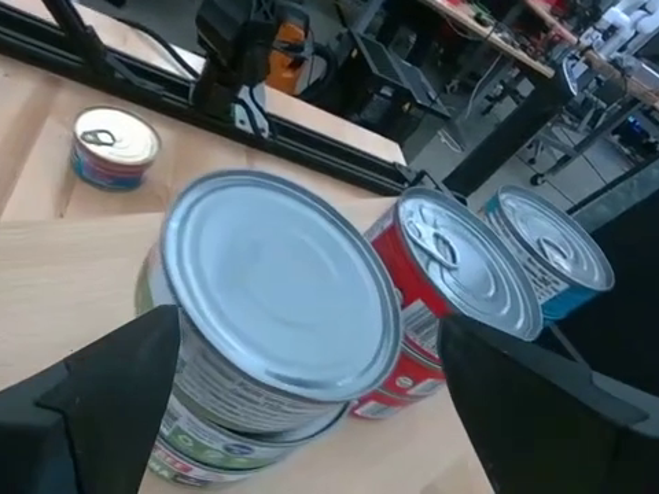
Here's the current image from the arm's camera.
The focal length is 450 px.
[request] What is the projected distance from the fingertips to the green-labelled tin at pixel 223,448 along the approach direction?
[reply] 1.4 cm
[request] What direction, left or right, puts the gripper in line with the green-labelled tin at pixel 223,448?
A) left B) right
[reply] A
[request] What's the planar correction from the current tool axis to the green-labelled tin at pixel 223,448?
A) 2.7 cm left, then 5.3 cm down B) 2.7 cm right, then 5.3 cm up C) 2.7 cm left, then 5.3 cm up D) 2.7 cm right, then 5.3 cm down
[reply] A
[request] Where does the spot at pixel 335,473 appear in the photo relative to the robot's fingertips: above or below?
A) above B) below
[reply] B
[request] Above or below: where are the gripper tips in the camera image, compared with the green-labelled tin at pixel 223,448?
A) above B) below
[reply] A
